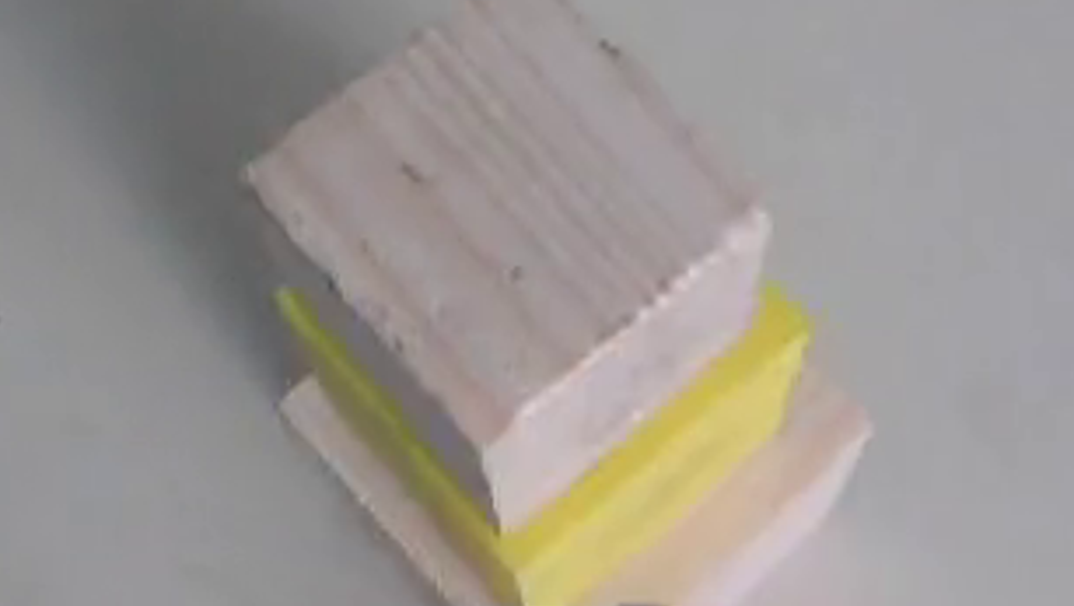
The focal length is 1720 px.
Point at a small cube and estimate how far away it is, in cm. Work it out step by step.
Location: (505, 222)
Edge pixels: (364, 366), (665, 104)
Size in the image = sqrt((665 - 364)^2 + (366 - 104)^2) = 399 px
Actual size ≈ 5.0 cm
Distance from the camera = focal length * actual size / size in the image = 1720 * 5.0 / 399 = 21.6 cm
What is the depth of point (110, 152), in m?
0.43
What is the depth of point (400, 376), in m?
0.22
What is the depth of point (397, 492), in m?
0.31
